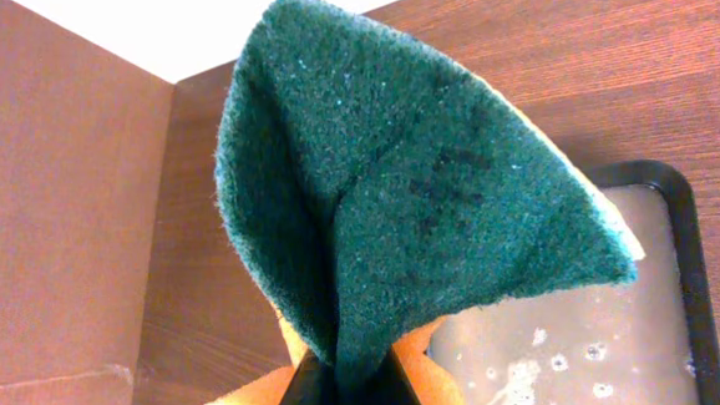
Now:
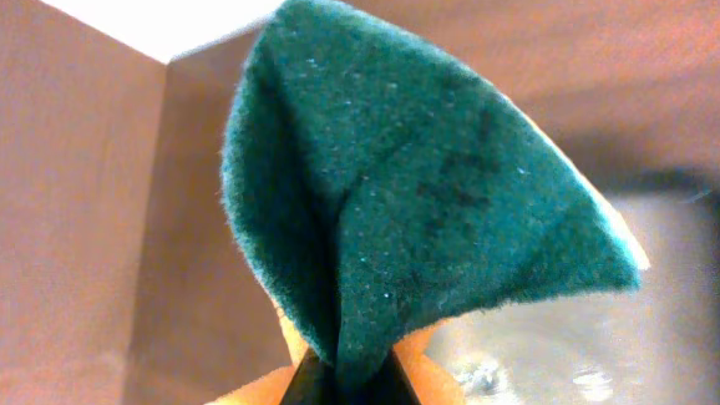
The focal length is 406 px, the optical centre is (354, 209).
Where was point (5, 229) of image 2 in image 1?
[23, 243]
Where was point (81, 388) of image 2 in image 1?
[93, 399]
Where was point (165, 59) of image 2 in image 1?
[171, 80]
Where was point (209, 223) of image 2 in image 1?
[219, 233]
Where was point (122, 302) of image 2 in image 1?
[131, 313]
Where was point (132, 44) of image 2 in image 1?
[140, 66]
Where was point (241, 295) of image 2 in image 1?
[253, 300]
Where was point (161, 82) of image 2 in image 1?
[168, 102]
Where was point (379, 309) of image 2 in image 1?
moved
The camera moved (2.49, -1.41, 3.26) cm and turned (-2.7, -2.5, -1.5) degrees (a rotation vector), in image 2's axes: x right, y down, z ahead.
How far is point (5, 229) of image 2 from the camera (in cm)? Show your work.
In image 1: (23, 243)
Lens distortion: small
Corrected for the turn = (23, 243) rotated by (2.7, 2.5, 1.5) degrees = (52, 215)
Parallax in x = 52 − 5 = 47 px
Pixels from centre = 52 − 354 = -302 px
Depth = (focal length × move right − pixels from centre × move ahead) ÷ parallax = (406 × 2.49 − (-302) × 3.26) ÷ 47 = (1010.94 − (-984.52)) ÷ 47 = 1995.46 ÷ 47 = 42.5 cm
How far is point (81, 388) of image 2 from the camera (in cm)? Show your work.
In image 1: (93, 399)
Lens distortion: small
Corrected for the turn = (93, 399) rotated by (2.7, 2.5, 1.5) degrees = (118, 365)
Parallax in x = 118 − 81 = 37 px
Pixels from centre = 118 − 354 = -236 px
Depth = (focal length × move right − pixels from centre × move ahead) ÷ parallax = (406 × 2.49 − (-236) × 3.26) ÷ 37 = (1010.94 − (-769.36)) ÷ 37 = 1780.3 ÷ 37 = 48.1 cm
